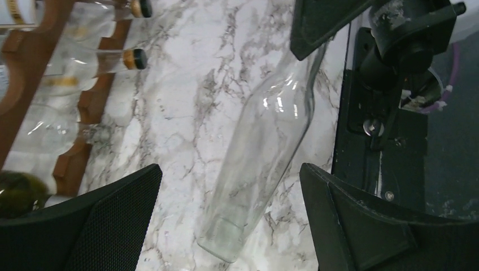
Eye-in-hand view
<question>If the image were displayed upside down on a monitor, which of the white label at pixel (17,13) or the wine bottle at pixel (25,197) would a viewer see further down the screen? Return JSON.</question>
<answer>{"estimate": "the white label"}</answer>
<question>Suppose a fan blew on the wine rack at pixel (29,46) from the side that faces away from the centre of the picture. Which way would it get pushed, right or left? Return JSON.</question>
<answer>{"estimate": "right"}</answer>
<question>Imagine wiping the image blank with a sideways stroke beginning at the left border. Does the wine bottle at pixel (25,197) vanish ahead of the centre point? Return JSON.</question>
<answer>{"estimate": "yes"}</answer>
